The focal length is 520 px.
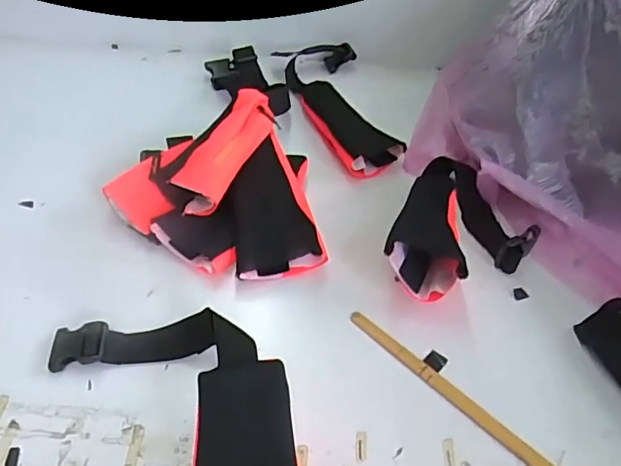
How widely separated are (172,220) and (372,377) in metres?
0.295

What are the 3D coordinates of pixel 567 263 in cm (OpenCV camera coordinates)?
(32.2, 3.8, 66.9)

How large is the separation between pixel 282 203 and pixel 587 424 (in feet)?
1.297

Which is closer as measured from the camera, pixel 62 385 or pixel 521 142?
pixel 62 385

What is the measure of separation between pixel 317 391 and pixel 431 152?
425mm

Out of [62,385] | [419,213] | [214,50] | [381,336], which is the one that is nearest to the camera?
[62,385]

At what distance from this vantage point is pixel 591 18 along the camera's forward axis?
0.663 m

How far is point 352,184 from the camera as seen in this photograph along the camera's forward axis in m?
0.736

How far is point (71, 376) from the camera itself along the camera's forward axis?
50.2 cm

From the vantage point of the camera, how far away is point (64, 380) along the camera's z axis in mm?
498

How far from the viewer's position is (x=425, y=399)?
52.0 centimetres

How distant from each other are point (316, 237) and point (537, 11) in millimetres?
441

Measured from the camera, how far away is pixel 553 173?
2.151 ft

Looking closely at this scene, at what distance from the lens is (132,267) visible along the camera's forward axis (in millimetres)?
600

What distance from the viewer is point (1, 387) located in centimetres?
48.7

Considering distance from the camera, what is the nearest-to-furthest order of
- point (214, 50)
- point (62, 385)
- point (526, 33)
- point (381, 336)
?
1. point (62, 385)
2. point (381, 336)
3. point (526, 33)
4. point (214, 50)

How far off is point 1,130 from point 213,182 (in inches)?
16.51

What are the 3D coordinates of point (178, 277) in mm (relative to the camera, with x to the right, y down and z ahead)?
(-154, 52, 594)

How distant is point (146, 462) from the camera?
456mm

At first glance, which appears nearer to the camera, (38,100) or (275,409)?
(275,409)

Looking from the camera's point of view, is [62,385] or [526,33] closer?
[62,385]

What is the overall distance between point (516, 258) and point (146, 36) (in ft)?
2.579

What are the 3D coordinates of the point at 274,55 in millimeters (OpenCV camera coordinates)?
(-66, -319, 925)
